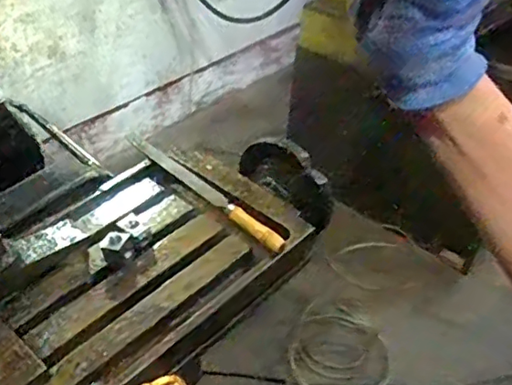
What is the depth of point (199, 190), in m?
0.71
